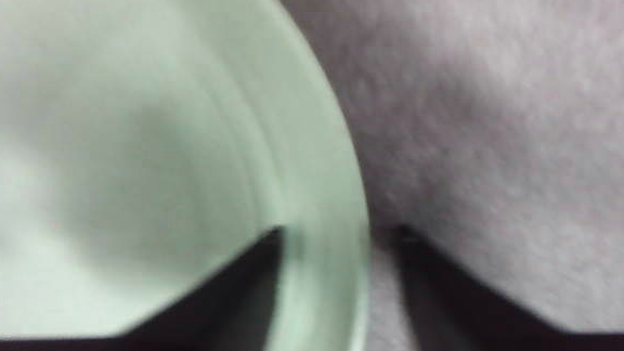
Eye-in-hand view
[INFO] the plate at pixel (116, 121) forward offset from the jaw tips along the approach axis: 2.0 centimeters
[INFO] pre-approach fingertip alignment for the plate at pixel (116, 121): 6.4 centimeters to the left / 2.7 centimeters up
